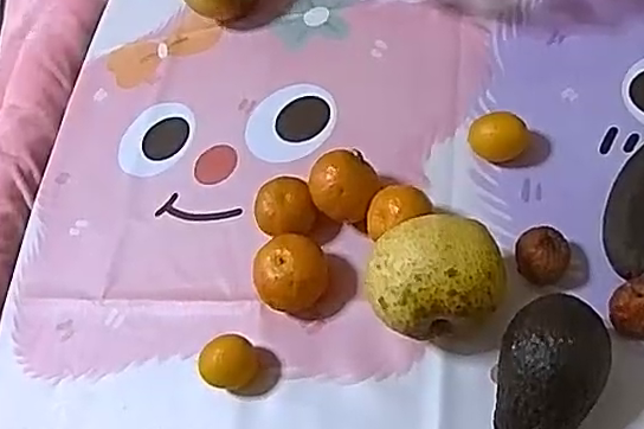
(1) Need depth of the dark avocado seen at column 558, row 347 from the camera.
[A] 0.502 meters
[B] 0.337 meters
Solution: [B]
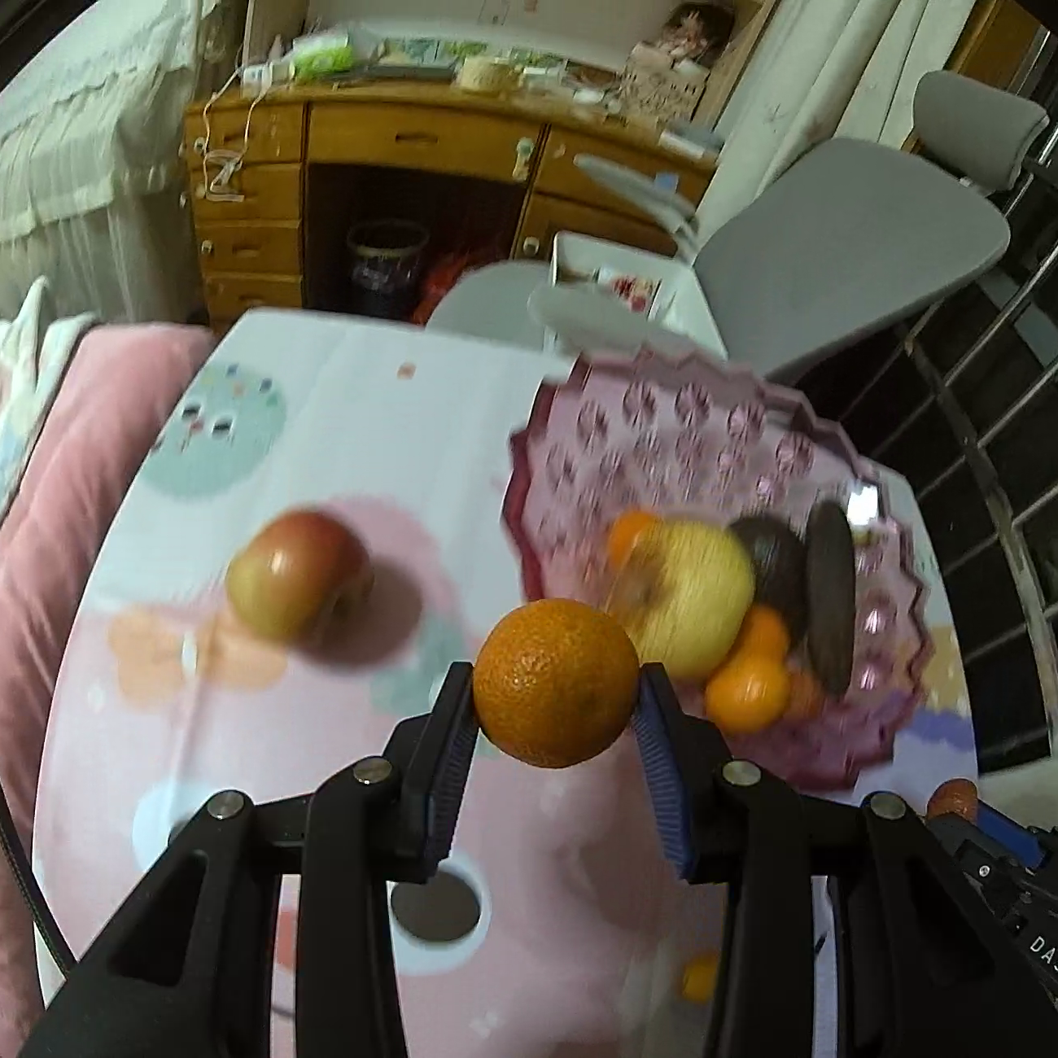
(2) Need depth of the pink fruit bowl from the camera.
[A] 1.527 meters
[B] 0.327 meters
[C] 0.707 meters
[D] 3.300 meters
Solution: [B]
